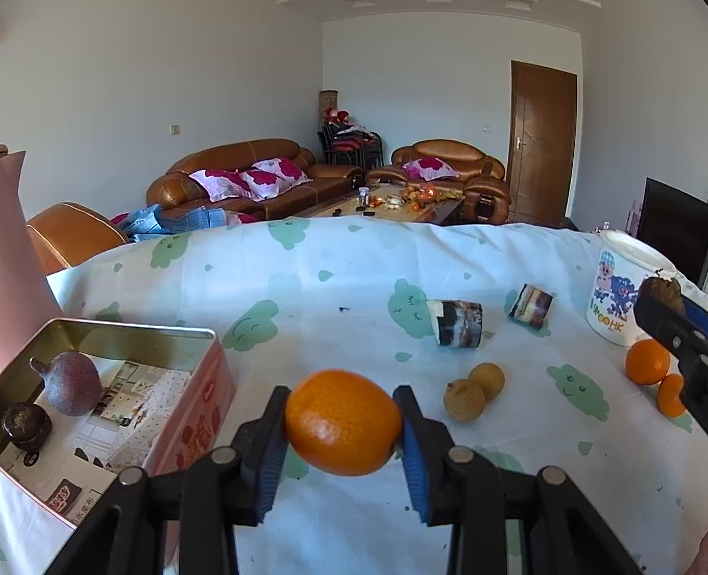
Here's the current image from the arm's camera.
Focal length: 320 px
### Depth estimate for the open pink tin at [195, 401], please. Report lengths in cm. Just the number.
15.0

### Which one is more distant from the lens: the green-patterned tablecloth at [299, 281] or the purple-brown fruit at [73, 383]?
green-patterned tablecloth

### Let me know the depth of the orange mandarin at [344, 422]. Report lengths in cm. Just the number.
8.8

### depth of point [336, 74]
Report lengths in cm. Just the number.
385.2

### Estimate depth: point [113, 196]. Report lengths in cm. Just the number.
185.3

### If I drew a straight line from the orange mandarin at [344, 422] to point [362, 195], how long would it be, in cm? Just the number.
185.1

